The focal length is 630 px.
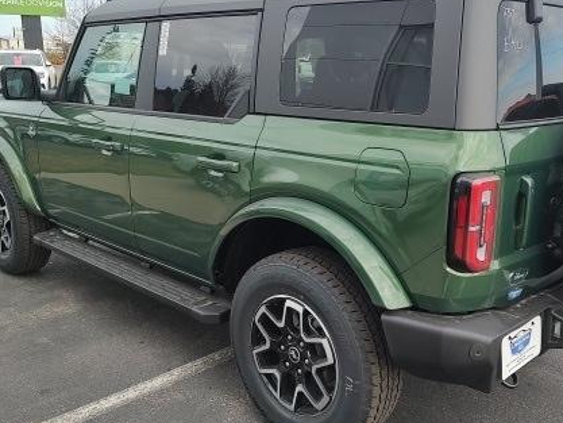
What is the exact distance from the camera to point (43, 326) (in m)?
3.99

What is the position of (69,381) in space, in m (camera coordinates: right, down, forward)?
(-1.08, 0.87, 3.29)

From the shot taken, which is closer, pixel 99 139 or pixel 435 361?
pixel 435 361

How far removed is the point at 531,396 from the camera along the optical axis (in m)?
3.05

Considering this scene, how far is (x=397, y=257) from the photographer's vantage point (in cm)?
228

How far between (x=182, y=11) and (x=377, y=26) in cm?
128

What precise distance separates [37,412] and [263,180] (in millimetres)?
1533

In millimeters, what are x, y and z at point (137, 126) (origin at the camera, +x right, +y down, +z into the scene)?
(-761, -450, 3405)

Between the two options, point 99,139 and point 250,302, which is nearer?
point 250,302

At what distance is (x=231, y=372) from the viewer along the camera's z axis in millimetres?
3354

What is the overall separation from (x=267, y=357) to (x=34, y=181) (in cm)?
240

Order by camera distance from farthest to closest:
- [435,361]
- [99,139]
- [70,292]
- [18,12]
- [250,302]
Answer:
[18,12], [70,292], [99,139], [250,302], [435,361]

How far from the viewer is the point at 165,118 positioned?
3269 mm

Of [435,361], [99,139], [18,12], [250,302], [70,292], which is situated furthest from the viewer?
[18,12]

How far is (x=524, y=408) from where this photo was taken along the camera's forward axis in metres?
2.94

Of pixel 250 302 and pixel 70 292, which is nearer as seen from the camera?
pixel 250 302

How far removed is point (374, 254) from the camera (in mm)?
2333

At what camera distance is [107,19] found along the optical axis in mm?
3858

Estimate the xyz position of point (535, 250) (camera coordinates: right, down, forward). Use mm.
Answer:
(994, 153, 2406)

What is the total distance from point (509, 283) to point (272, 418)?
1197 millimetres

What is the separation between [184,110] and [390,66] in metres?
1.24

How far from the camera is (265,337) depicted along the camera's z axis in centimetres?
278

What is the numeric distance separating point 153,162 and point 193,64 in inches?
21.3
